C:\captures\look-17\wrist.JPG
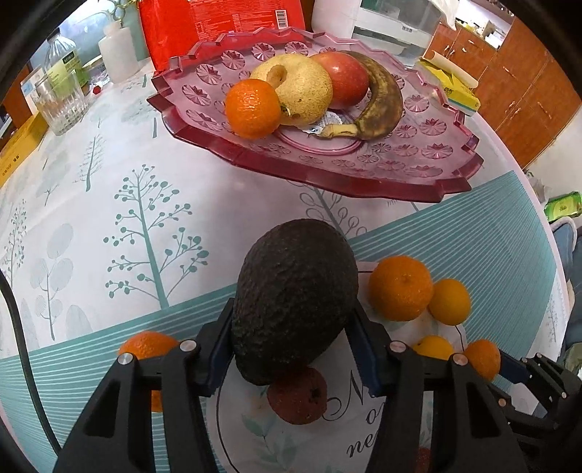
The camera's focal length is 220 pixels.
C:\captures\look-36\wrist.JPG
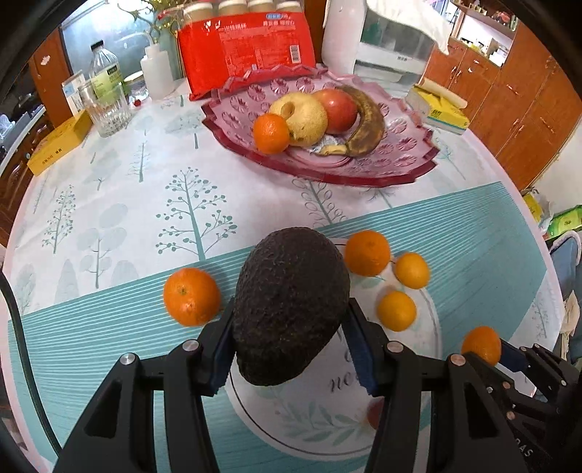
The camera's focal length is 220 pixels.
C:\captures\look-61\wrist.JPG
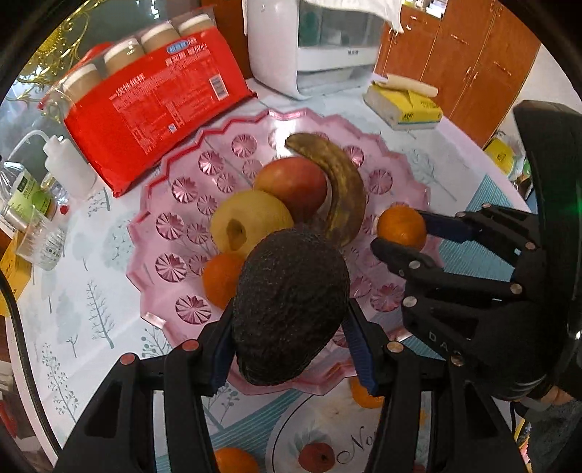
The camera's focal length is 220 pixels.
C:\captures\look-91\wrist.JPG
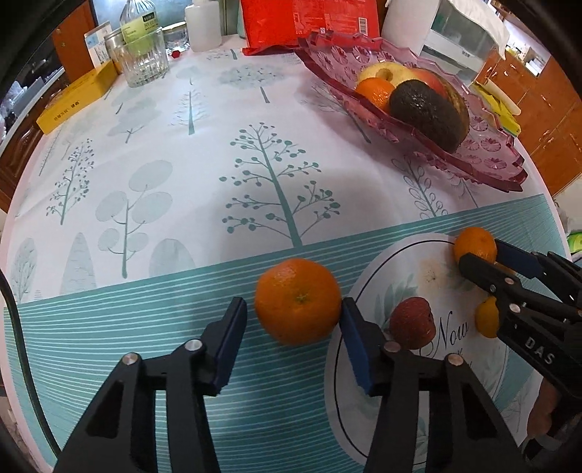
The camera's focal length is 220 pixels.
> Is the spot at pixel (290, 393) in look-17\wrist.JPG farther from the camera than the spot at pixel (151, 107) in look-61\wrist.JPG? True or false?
false
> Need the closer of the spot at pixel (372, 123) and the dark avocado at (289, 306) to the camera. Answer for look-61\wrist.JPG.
the dark avocado at (289, 306)
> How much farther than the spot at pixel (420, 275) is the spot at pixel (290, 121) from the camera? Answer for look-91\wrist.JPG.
around 1.7 inches
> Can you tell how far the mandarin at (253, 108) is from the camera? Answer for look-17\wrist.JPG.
around 4.7 inches
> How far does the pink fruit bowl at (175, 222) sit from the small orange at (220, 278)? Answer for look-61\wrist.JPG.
around 3.4 inches
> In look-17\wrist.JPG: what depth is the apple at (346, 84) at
around 6.2 inches
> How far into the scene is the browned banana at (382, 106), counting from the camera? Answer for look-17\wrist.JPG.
around 6.5 inches
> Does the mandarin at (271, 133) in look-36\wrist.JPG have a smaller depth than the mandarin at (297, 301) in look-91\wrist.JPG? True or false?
false
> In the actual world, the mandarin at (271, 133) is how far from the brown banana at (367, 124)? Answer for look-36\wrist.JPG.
around 5.2 inches
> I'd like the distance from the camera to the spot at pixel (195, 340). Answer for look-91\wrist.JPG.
around 3.0 inches
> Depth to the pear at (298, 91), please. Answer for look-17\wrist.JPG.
around 5.3 inches
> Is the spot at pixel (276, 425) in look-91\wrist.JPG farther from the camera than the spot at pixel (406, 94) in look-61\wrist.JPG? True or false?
false
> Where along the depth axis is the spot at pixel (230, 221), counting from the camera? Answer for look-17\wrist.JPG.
around 5.8 inches
